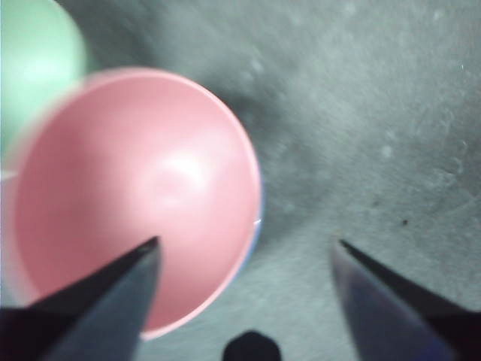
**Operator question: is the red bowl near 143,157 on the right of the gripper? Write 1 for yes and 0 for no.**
0

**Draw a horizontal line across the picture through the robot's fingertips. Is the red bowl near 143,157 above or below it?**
above

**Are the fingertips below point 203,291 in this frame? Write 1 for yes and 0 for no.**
0

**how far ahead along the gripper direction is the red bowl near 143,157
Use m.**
~0.125 m

